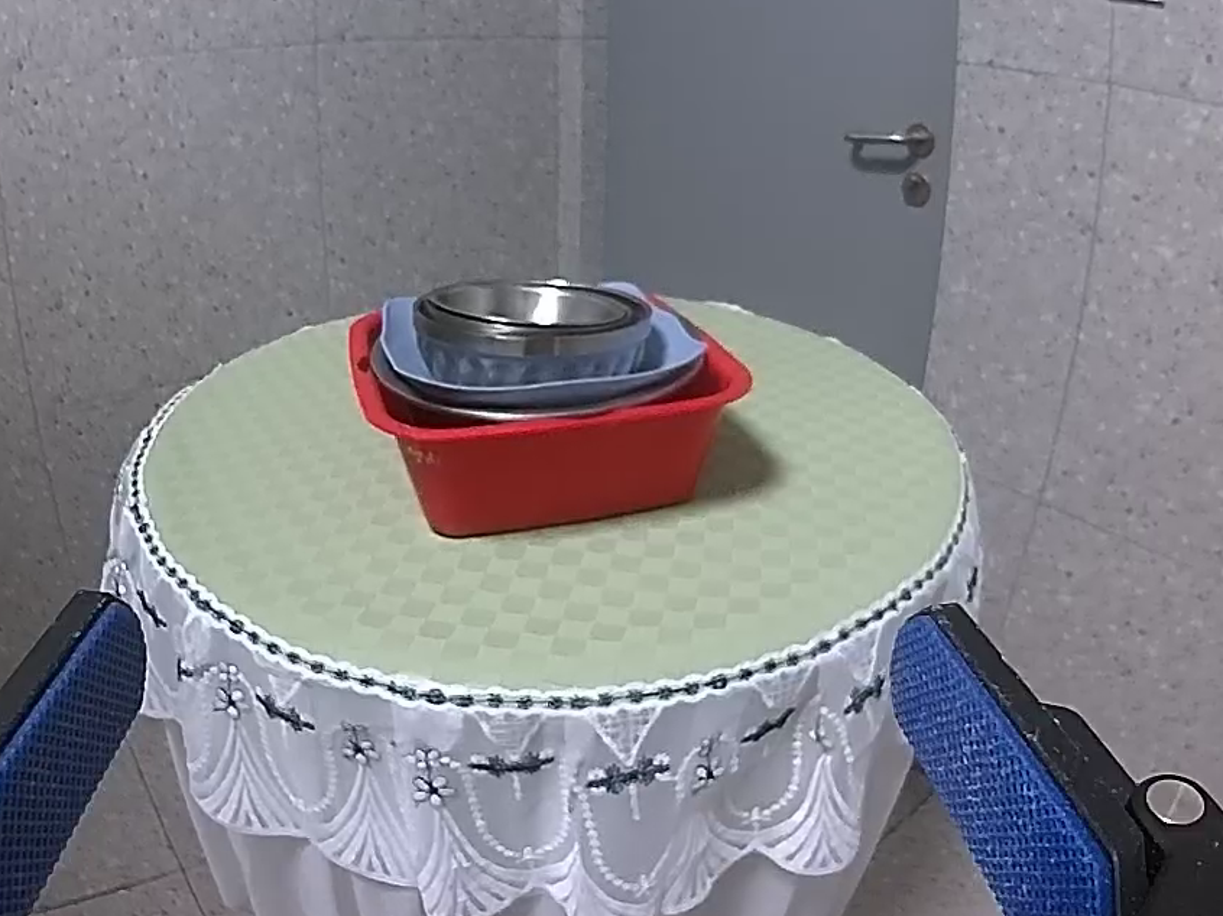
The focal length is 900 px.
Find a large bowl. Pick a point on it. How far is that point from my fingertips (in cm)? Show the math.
Where the fingertips would meet: at (509, 560), depth ≈ 13.1 cm
Large bowl: at (482, 331), depth ≈ 49.2 cm
Forward = object depth − fingertip depth = 49.2 − 13.1 = 36.1 cm
Right of the fingertips ≈ -1.6 cm
Down from the fingertips ≈ -3.3 cm
Straight-line distance = √(forward² + right² + down²) = √(36.1² + (-1.6)² + (-3.3)²) = 36.3 cm
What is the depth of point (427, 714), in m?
0.371
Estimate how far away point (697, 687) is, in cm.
37.3
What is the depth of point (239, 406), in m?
0.659
